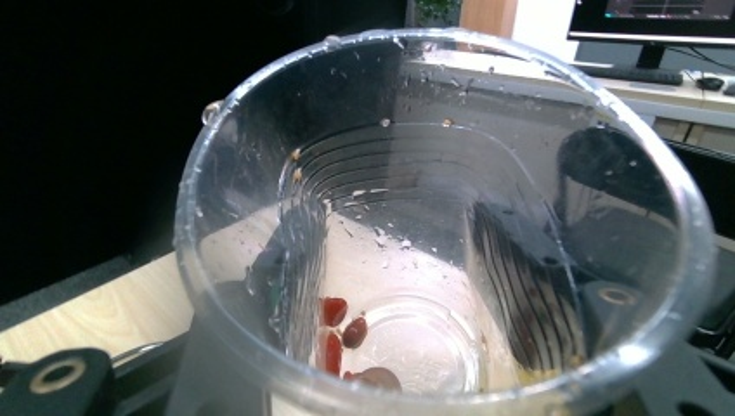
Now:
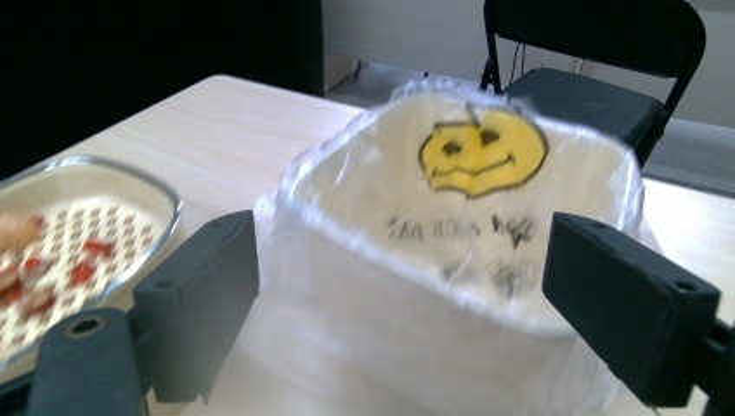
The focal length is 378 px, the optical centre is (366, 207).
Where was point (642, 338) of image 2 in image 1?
on the gripper
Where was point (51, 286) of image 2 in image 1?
out of view
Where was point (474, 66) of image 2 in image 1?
[535, 191]
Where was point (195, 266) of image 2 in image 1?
on the gripper
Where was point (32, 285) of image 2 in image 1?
out of view
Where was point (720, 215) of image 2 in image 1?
out of view
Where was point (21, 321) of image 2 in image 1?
out of view
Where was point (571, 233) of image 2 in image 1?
on the gripper
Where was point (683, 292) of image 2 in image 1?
on the gripper
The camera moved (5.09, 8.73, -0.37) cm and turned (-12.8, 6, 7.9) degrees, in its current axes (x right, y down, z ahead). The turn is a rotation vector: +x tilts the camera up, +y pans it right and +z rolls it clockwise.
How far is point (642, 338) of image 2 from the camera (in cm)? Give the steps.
In image 1: it moves with the camera, so can't triangulate
Depth ≈ 6.9 cm
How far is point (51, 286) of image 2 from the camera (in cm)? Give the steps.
In image 1: out of view, so can't triangulate
Depth ≈ 21.3 cm
